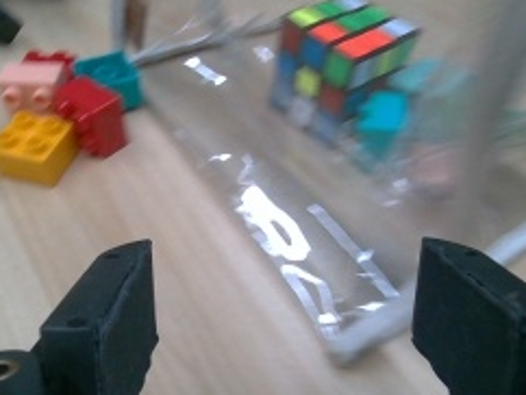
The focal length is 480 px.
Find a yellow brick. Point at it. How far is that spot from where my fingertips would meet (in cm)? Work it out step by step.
Where the fingertips would meet: pixel (282, 266), depth ≈ 11.2 cm
Yellow brick: pixel (33, 148), depth ≈ 23.2 cm
Ahead = object depth − fingertip depth = 23.2 − 11.2 = 12.0 cm
Right of the fingertips ≈ -11.3 cm
Down from the fingertips ≈ -5.1 cm
Straight-line distance = √(ahead² + right² + down²) = √(12.0² + (-11.3)² + (-5.1)²) = 17.3 cm
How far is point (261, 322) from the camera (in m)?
0.20
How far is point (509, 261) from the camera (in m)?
0.23
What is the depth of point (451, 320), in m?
0.09
